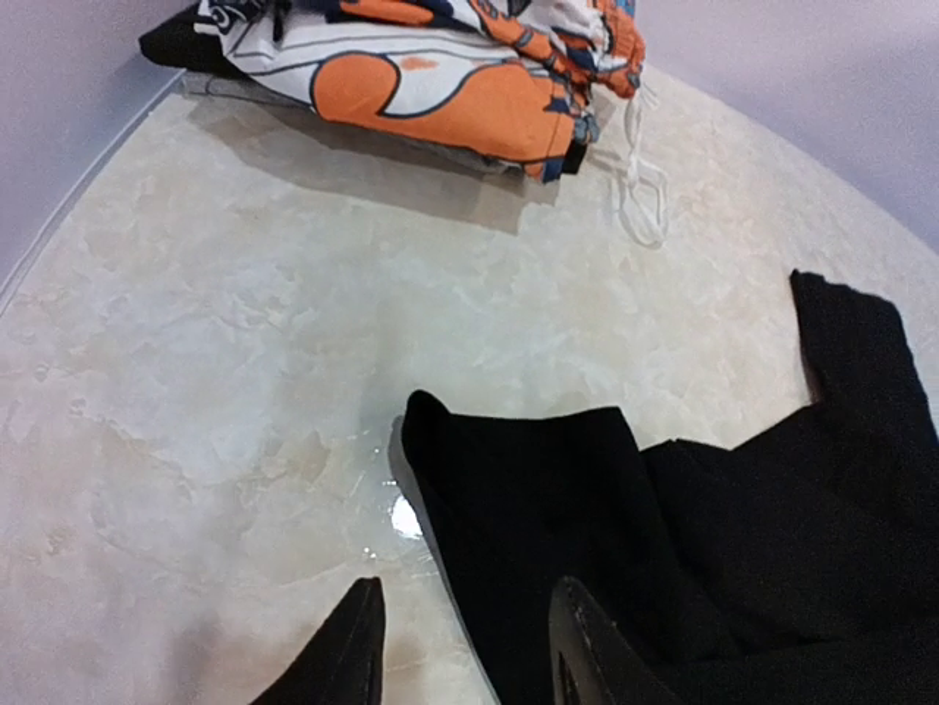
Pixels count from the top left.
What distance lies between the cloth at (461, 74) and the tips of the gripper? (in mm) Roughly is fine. 223 mm
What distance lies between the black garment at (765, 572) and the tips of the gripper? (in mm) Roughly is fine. 192 mm
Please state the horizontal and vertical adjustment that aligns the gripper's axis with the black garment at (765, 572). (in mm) right 148 mm, then down 99 mm
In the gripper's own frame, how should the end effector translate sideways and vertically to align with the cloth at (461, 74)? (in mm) left 3 mm, then up 114 mm
